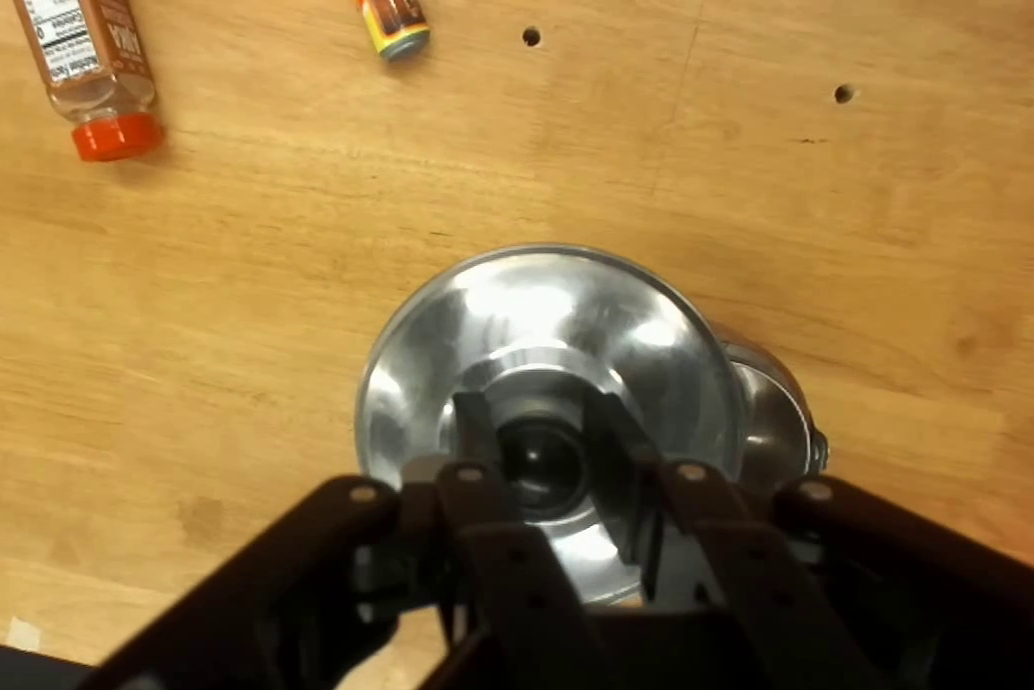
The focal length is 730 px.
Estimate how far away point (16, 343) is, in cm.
46.0
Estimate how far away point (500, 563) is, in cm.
9.5
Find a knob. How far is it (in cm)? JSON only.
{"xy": [540, 465], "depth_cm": 16.4}
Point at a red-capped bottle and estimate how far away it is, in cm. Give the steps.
Location: (97, 76)
Edge pixels: (45, 88), (146, 55)
Size in pixels = √((146 − 45)² + (88 − 55)²) = 106 px
Real size ≈ 5.4 cm
Depth = focal length × real size ÷ size in pixels = 730 × 5.4 ÷ 106 = 37.2 cm
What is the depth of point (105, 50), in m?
0.365
